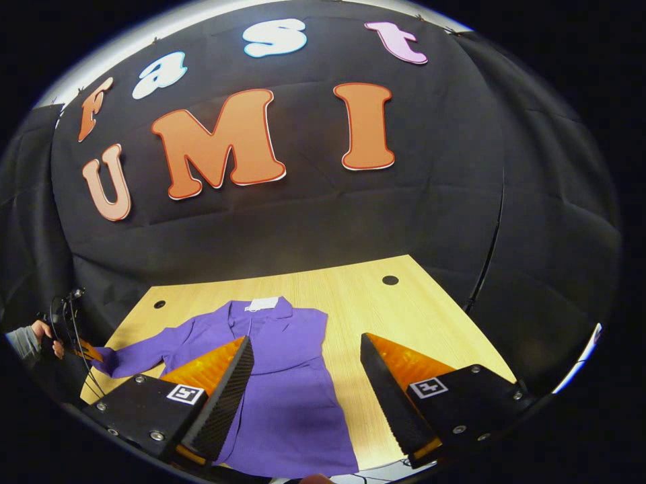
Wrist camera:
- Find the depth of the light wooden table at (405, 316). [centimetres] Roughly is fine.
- about 51 cm
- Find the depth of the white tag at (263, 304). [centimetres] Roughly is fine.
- about 59 cm
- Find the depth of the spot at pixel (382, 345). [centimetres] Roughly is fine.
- about 12 cm
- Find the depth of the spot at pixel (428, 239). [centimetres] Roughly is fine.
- about 73 cm
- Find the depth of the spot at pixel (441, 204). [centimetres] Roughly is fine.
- about 65 cm
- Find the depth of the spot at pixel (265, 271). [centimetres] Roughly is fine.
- about 74 cm
